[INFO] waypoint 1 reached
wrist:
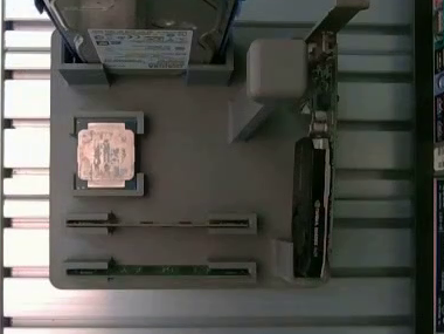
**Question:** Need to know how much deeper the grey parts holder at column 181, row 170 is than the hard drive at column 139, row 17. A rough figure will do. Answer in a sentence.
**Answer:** Taking the hard drive at column 139, row 17 as the reference, the grey parts holder at column 181, row 170 is farther away by 11 cm.

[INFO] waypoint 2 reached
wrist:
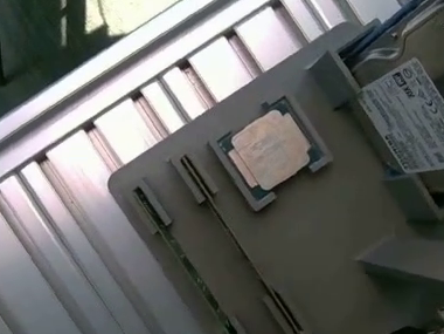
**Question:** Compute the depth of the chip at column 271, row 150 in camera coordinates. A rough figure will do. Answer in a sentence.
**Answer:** From the lens, the chip at column 271, row 150 is about 31 cm away.

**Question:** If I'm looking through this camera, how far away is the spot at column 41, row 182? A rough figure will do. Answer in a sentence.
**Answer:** In camera coordinates, the spot at column 41, row 182 has a depth of 31 cm.

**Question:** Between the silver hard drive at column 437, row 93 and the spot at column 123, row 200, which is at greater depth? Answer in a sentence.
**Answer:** When the silver hard drive at column 437, row 93 and the spot at column 123, row 200 are compared by camera distance, the farther is the spot at column 123, row 200.

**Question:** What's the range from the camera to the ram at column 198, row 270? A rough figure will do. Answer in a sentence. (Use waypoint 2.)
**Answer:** The ram at column 198, row 270 sits 31 cm from the camera.

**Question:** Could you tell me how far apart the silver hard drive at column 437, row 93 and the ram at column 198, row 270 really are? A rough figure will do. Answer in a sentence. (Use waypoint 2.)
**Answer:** In the real scene, the silver hard drive at column 437, row 93 and the ram at column 198, row 270 are separated by 18 cm, point to point.

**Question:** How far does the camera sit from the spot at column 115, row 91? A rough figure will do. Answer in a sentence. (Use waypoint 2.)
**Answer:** Looking through the camera, the spot at column 115, row 91 is about 32 cm away.

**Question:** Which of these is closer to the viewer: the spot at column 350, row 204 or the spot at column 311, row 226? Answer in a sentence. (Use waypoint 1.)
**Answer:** Checking the spot at column 350, row 204 against the spot at column 311, row 226, the one with less depth is the spot at column 311, row 226.

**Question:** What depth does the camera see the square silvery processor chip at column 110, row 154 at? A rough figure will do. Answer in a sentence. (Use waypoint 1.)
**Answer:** The square silvery processor chip at column 110, row 154 has a depth from the camera of 34 cm.

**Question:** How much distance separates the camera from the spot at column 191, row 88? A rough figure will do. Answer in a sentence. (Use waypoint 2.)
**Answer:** The picture puts the spot at column 191, row 88 at a depth of 33 cm.

